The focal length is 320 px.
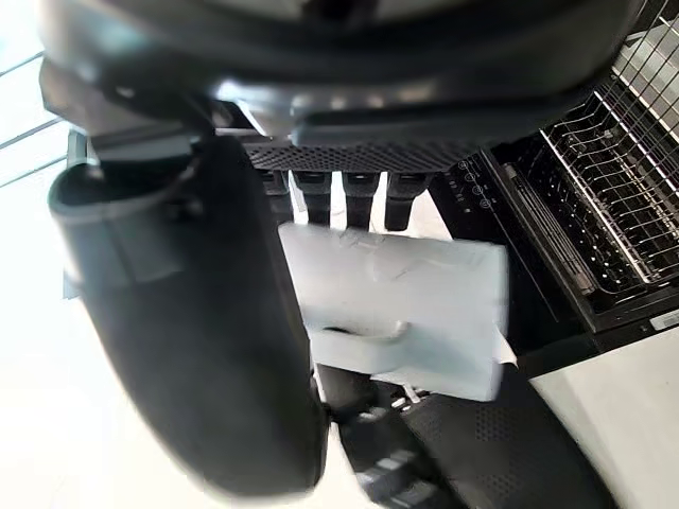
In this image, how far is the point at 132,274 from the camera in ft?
0.147

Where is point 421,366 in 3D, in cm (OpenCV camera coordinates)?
(2.8, 3.9, 11.8)

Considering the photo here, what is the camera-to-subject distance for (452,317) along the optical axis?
0.115 meters

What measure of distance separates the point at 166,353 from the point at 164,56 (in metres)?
0.042

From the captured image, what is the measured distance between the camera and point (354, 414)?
0.161 m

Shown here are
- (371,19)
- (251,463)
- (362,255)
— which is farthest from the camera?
(362,255)

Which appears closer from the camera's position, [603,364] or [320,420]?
[320,420]

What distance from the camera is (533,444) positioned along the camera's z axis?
0.139m

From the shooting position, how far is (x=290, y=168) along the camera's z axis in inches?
3.15

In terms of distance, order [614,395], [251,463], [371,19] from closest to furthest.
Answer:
[371,19], [251,463], [614,395]

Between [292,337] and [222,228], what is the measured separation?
0.025 m

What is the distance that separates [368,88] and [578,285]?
0.493 m

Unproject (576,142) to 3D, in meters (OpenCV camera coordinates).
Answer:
(0.365, -0.187, 0.506)

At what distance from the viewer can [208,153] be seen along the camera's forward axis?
46mm

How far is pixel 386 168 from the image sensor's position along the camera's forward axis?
84 mm

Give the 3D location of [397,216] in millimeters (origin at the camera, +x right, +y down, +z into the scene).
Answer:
(24, -21, 153)

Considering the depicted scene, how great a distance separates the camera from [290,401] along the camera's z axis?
63 mm

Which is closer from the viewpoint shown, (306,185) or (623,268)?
(306,185)

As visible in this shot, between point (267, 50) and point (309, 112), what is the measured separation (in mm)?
11

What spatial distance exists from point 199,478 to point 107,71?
7.3 cm

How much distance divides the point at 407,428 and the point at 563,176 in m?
0.498

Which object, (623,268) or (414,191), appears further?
(623,268)

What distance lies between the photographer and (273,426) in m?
0.063
